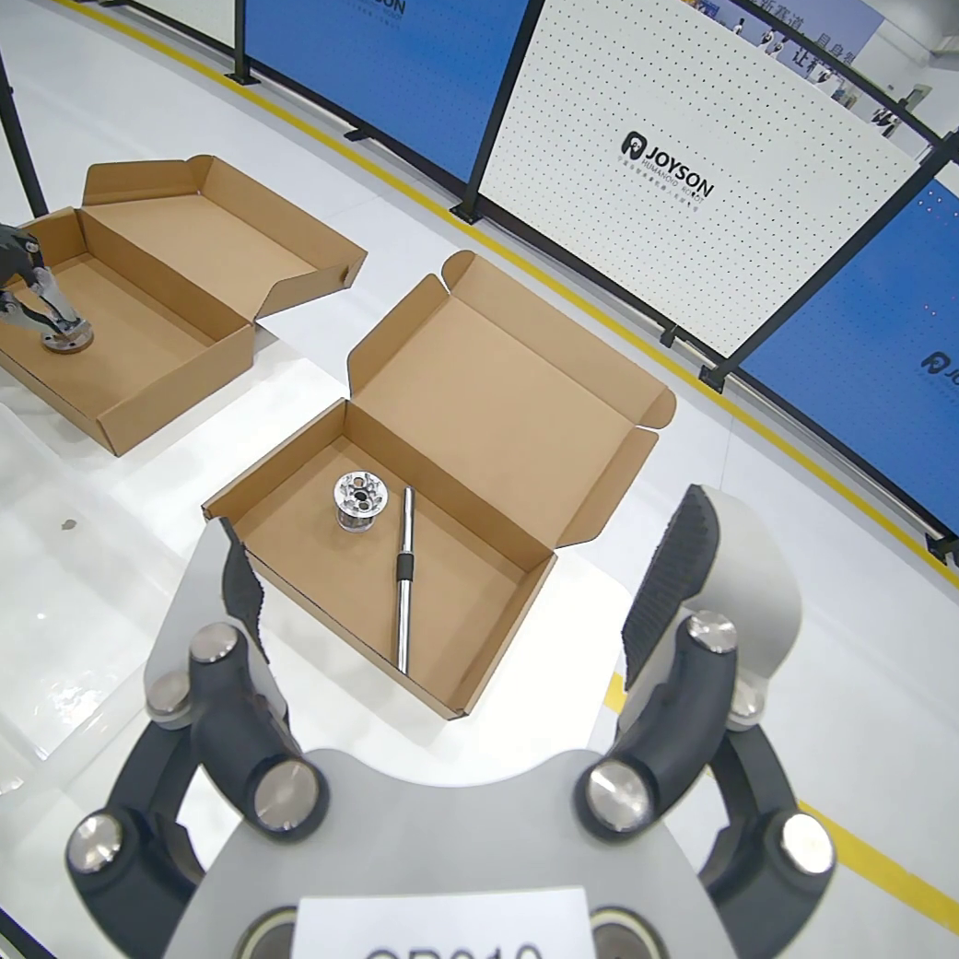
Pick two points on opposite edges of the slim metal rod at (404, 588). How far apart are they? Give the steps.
True size ~ 20.2 cm
Edges: (402, 671), (407, 485)
Size in pixels = sqrt((407 - 402)**2 + (671 - 485)**2) = 186 px
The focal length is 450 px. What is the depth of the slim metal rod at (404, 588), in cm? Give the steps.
Distance from the camera = focal length * true size / size in pixels = 450 * 20.2 / 186 = 48.9 cm
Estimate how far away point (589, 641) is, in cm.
54.0
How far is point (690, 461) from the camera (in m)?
1.46
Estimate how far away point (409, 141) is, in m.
1.66
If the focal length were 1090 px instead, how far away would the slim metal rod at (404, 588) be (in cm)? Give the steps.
Distance from the camera = focal length * true size / size in pixels = 1090 * 20.2 / 186 = 118.4 cm
